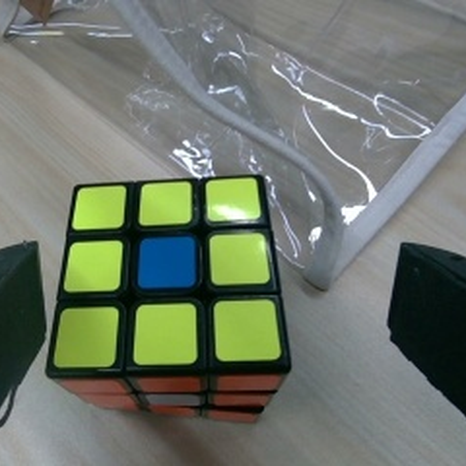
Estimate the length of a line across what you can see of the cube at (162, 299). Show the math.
Physical span ≈ 5.5 cm
Edges: (59, 299), (282, 299)
Span in the image = 282 - 59 = 223 px
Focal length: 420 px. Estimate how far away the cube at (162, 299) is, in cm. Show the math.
Depth = focal length × physical span / span in the image = 420 × 5.5 / 223 = 10.4 cm
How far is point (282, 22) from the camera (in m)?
0.254
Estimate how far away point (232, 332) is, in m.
0.097
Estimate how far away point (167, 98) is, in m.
0.226
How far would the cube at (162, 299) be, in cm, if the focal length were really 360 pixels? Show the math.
Depth = focal length × physical span / span in the image = 360 × 5.5 / 223 = 8.9 cm
